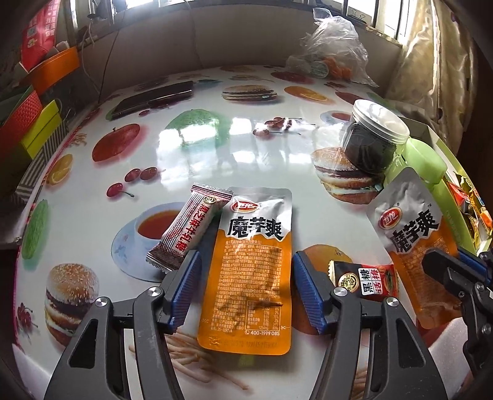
Query: So how far is the phone seen at (175, 92) from the orange snack pouch seen at (245, 317)?
1: 70.6 centimetres
2: 34.7 centimetres
3: 143.8 centimetres
4: 17.0 centimetres
Result: 2: 34.7 centimetres
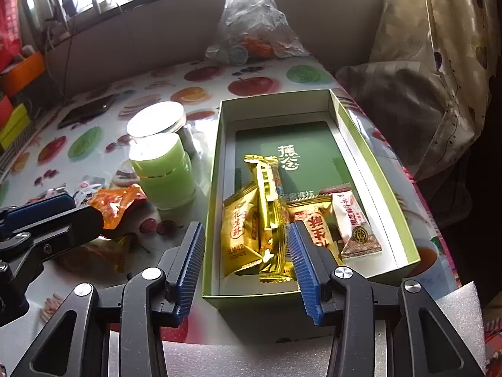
Query: So how far is the green box seen at (311, 120) from the plastic bag seen at (253, 29)?
1: 39.4 centimetres
2: 27.5 centimetres
3: 56.5 centimetres
4: 19.2 centimetres
Result: 2: 27.5 centimetres
